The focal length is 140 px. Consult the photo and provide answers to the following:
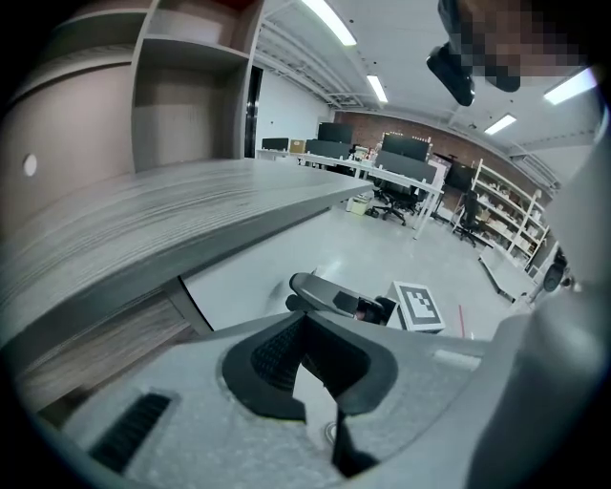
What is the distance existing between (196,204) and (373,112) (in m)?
5.833

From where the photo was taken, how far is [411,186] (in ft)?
7.419

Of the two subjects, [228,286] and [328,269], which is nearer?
[228,286]

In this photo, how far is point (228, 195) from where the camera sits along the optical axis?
0.077 metres

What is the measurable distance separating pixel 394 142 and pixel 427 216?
3.737 feet

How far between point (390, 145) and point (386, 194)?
877 mm

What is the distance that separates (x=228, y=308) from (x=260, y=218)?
11.0 cm

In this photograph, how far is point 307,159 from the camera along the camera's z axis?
236.7 cm

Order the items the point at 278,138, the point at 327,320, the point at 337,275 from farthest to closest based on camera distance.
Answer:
the point at 278,138, the point at 337,275, the point at 327,320

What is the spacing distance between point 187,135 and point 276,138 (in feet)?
9.610

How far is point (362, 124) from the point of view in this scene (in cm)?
393.7

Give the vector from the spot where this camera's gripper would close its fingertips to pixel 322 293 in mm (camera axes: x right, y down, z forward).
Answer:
(9, 4, 40)

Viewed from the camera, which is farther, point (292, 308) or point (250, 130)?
point (250, 130)

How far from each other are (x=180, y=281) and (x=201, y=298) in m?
0.024

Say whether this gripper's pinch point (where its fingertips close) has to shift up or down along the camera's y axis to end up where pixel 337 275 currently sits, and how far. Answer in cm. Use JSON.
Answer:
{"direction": "down", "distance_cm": 23.2}

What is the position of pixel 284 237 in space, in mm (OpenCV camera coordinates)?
(-23, -3, 149)

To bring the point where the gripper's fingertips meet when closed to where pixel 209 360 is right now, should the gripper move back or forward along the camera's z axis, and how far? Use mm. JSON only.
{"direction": "back", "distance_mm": 66}

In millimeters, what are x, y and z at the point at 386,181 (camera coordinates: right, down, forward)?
(1418, -1050, 2291)

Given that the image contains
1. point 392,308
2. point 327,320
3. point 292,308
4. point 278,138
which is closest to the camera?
point 327,320

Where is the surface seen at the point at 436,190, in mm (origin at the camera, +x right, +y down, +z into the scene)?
(1680, -648, 1439)

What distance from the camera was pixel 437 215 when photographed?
339.9 cm

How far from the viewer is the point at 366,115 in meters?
3.719

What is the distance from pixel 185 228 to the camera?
0.143 ft

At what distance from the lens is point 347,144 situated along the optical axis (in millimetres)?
1938

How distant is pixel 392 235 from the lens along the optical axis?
1.935 metres

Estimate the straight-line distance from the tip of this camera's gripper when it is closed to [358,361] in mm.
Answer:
58
